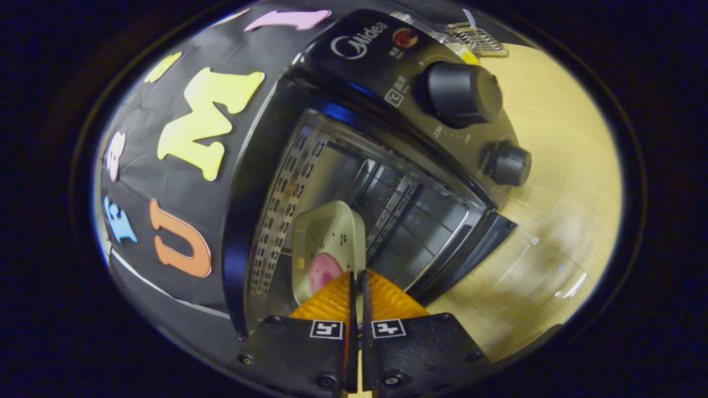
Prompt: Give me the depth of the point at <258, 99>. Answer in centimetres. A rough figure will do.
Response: Depth: 33 centimetres.

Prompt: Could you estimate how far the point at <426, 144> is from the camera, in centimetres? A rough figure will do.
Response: 7 centimetres from the camera.

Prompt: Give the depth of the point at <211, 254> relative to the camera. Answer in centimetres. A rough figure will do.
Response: Maybe 42 centimetres.

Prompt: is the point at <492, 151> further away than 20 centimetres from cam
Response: No.

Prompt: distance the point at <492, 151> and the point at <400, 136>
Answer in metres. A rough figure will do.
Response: Approximately 0.07 metres.

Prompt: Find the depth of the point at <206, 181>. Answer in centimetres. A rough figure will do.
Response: That's 36 centimetres.

